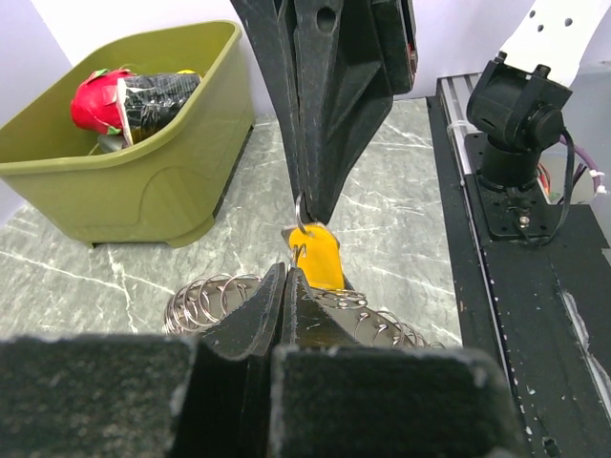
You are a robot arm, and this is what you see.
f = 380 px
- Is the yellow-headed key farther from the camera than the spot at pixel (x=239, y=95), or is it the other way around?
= spot at pixel (x=239, y=95)
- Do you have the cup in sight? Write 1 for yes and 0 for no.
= 0
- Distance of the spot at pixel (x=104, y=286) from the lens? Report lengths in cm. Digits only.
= 48.9
